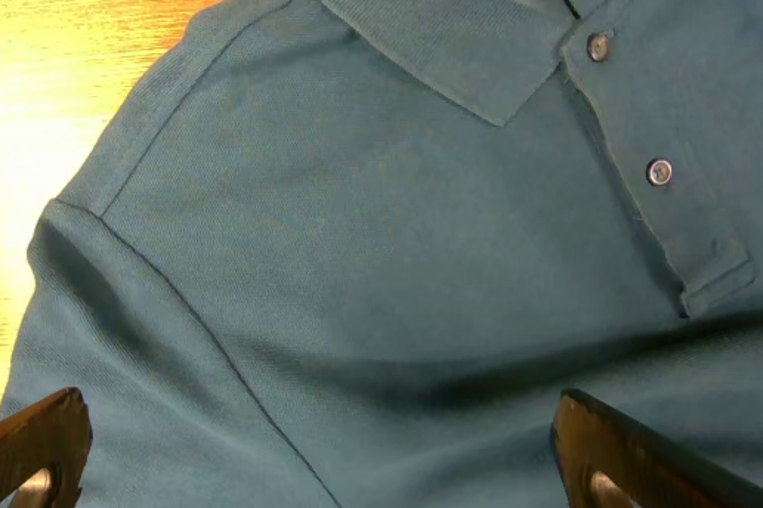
Question: Which way does the collar at (466,30) have to go in the picture to reach the shirt at (374,239)? Up or down?
Answer: down

Question: How should the gripper move laterally to line up with the collar at (466,30): to the right or to the left?
Answer: right

Question: As seen in the frame, on which horizontal side of the button at (660,169) are the fingertips?
Answer: left

Question: If the robot picked up the shirt at (374,239), which horizontal direction would it need to carry it to reach the button at (660,169)?
Answer: right

Question: Would 20 centimetres of travel straight ahead put the fingertips further forward than the button at (660,169)? Return a boolean.
Answer: true

